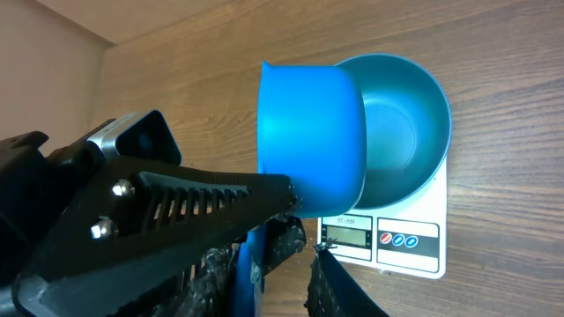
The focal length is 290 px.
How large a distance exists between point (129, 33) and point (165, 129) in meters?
0.733

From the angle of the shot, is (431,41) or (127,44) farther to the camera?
(127,44)

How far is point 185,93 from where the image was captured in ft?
2.014

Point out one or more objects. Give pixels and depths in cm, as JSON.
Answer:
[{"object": "blue bowl", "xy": [401, 132], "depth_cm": 34.2}, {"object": "white scale", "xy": [388, 242], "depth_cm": 34.4}]

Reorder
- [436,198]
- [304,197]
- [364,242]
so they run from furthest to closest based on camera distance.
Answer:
[364,242] → [436,198] → [304,197]

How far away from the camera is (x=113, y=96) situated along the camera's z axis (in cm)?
76.3

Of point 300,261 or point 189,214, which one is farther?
point 300,261

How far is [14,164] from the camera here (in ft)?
0.312

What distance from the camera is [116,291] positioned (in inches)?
3.12

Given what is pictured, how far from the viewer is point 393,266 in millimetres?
340

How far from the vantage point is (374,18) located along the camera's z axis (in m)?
0.426

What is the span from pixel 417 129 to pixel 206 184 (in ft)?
0.963

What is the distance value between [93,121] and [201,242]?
86.9 centimetres

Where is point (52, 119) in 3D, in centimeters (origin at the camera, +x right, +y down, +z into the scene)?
(-58.6, -9.8, 73.0)

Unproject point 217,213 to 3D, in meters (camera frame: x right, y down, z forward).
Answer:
(-0.020, 0.018, 0.093)

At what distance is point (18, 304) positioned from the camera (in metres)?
0.069

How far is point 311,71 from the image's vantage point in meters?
0.127

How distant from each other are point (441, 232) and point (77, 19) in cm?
91.6
